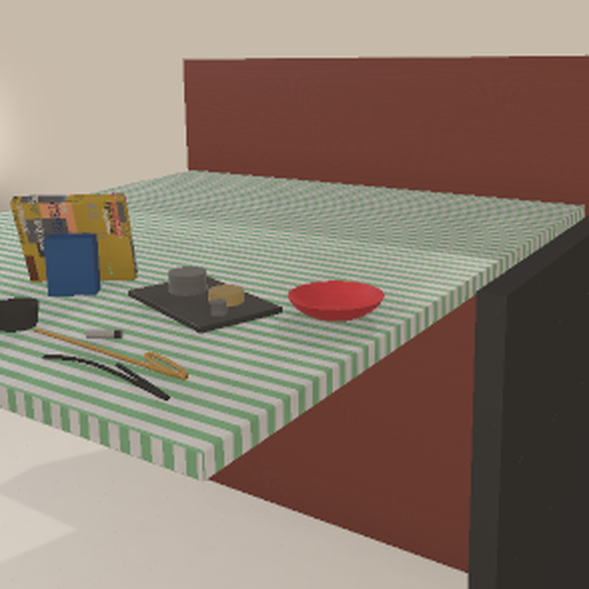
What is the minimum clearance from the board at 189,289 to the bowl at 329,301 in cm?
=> 1.6 cm.
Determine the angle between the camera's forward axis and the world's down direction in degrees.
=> 72 deg.
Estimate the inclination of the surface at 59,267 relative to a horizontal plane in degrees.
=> 90 deg.
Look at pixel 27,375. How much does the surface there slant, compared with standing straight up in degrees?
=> 90 deg.
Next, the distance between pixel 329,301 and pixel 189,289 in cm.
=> 19.1 cm.
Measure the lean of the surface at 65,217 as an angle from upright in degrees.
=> 26 deg.
